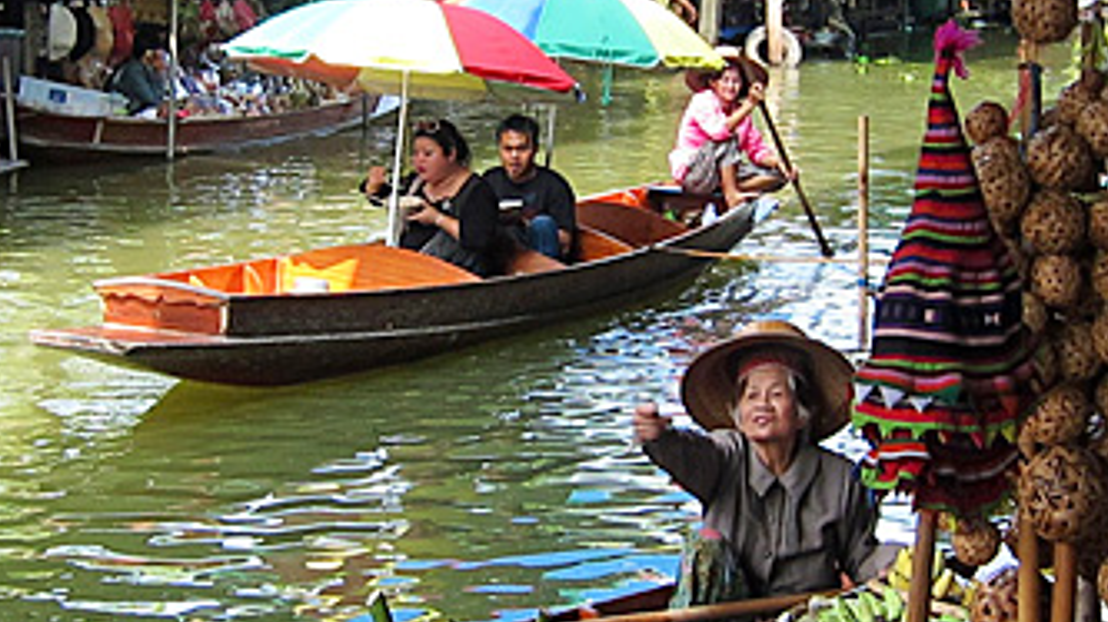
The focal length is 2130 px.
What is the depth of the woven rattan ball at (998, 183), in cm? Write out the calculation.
Edge pixels: (989, 139), (1015, 228)
Real size ≈ 14.5 cm
Size in the image = sqrt((1015 - 989)^2 + (228 - 139)^2) = 93 px
Depth = focal length * real size / size in the image = 2130 * 14.5 / 93 = 332.1 cm
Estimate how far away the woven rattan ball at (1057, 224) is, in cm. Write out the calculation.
Edge pixels: (1020, 224), (1086, 225)
Real size ≈ 10.3 cm
Size in the image = sqrt((1086 - 1020)^2 + (225 - 224)^2) = 66 px
Depth = focal length * real size / size in the image = 2130 * 10.3 / 66 = 332.4 cm
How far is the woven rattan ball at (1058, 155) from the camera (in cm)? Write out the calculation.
Edge pixels: (1026, 165), (1097, 165)
Real size ≈ 11.0 cm
Size in the image = 1097 - 1026 = 71 px
Depth = focal length * real size / size in the image = 2130 * 11.0 / 71 = 330.0 cm
